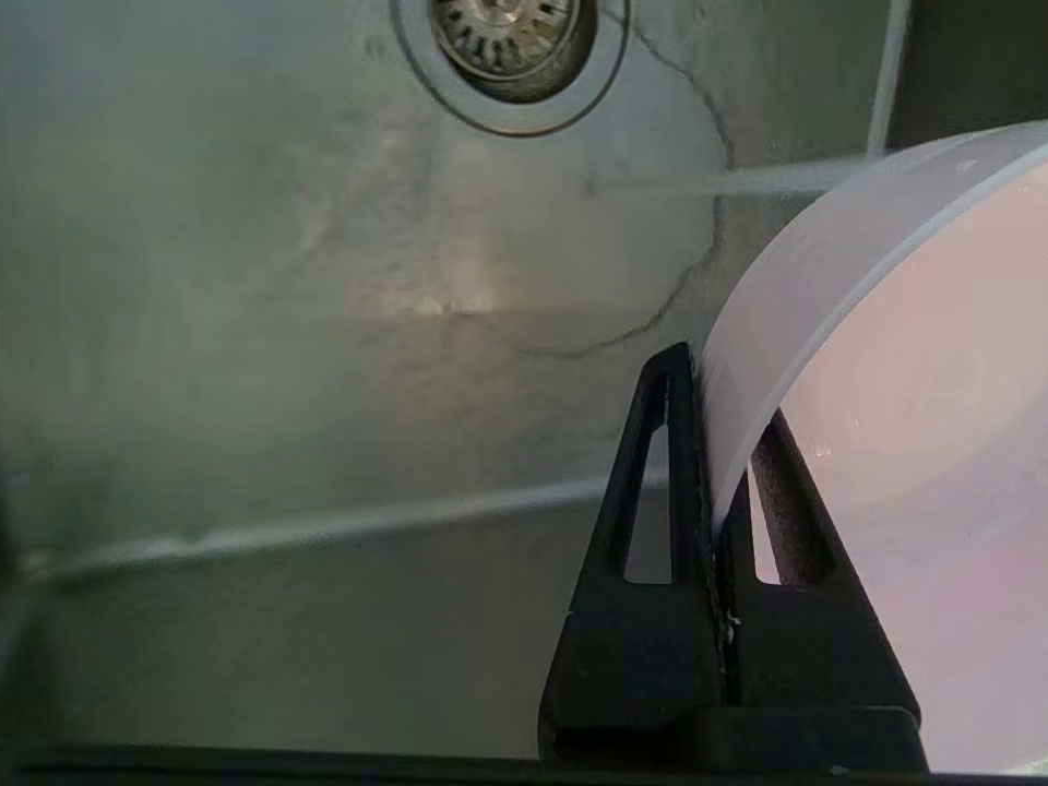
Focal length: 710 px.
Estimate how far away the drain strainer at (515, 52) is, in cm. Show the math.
Physical span: about 7.4 cm
Opposite edges: (442, 52), (588, 52)
Apparent span = 588 - 442 = 146 px
Depth = focal length * physical span / apparent span = 710 * 7.4 / 146 = 36.0 cm
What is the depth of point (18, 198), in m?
0.289
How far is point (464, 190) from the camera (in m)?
0.369
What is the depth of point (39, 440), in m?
0.318
